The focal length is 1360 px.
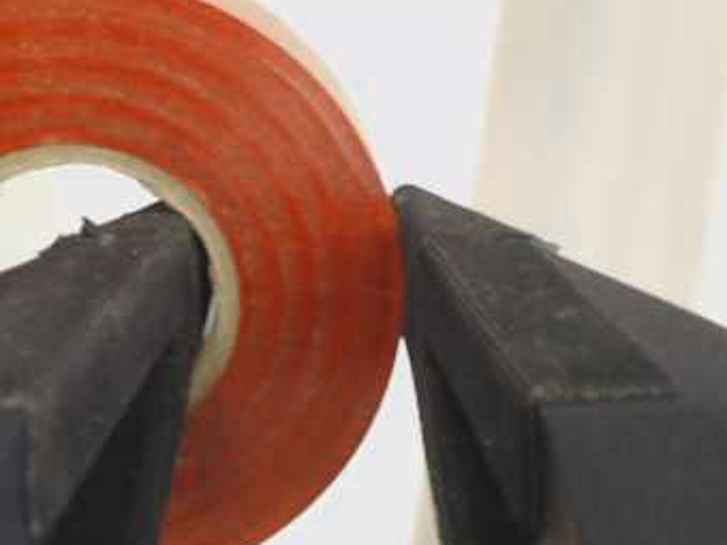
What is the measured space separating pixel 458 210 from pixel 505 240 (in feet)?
0.05

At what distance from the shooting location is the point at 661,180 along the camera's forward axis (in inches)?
8.04

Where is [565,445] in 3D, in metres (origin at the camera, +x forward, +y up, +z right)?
(0.093, -0.012, 0.013)

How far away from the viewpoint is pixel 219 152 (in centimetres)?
13.8

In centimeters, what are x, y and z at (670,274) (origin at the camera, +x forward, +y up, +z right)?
(19.9, 0.0, 4.4)

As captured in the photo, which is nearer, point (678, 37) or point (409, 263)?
point (409, 263)

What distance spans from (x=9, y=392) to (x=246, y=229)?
53 mm

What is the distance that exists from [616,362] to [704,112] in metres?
0.10

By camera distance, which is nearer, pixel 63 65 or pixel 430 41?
pixel 63 65

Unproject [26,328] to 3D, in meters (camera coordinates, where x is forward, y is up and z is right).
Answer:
(0.106, -0.004, -0.026)

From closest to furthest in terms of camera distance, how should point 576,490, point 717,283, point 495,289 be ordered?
1. point 576,490
2. point 495,289
3. point 717,283

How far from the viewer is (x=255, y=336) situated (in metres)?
0.15

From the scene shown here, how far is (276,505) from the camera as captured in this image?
153 mm

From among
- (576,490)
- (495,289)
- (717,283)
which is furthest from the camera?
(717,283)

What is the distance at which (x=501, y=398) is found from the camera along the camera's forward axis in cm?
10.5

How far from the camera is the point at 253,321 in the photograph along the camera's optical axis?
0.14 meters

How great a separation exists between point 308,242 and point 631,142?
86 mm

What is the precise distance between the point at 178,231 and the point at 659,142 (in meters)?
0.09

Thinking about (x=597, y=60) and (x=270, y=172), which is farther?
(x=597, y=60)

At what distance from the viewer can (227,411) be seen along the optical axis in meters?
0.15

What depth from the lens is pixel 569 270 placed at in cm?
13.0

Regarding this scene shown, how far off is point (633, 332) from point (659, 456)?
0.02 m

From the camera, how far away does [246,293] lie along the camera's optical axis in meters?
0.14
